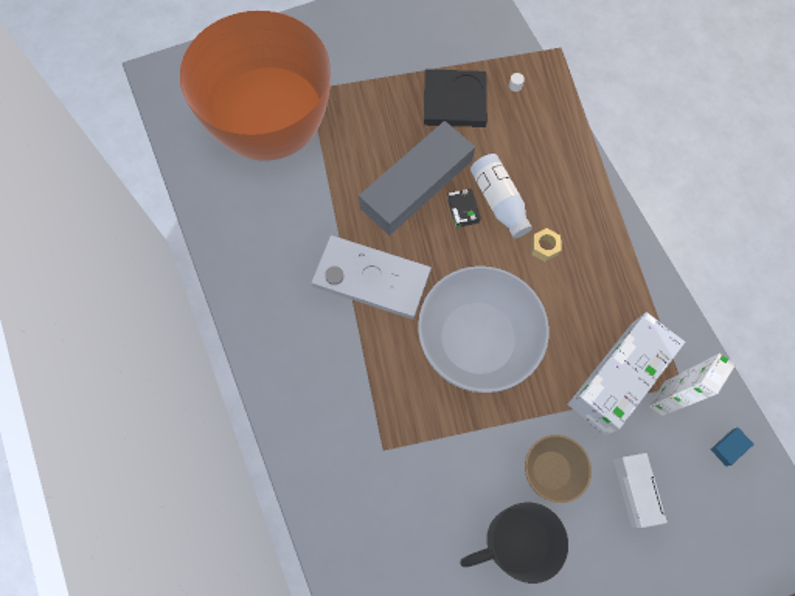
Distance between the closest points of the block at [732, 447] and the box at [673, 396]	72 mm
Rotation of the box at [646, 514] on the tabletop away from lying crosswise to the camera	80 deg
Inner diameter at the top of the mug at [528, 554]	85 mm
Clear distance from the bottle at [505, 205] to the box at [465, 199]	11 mm
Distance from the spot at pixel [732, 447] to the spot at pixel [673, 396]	125 mm
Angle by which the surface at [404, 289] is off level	0 deg
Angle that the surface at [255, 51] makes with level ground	74 deg
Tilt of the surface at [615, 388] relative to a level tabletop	0 deg
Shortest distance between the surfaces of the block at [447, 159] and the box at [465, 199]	16 mm
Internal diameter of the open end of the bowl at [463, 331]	164 mm
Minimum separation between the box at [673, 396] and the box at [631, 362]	19 mm
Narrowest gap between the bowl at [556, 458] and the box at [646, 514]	43 mm
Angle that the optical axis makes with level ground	71 deg
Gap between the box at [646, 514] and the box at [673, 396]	65 mm
